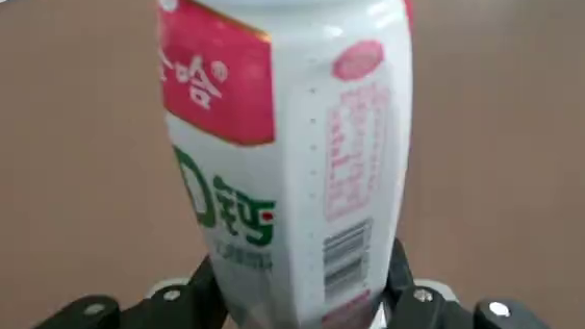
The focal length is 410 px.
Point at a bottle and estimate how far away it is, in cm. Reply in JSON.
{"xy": [284, 41], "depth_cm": 6.2}
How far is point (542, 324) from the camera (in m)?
0.09
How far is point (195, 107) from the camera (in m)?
0.07
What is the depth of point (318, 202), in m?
0.08
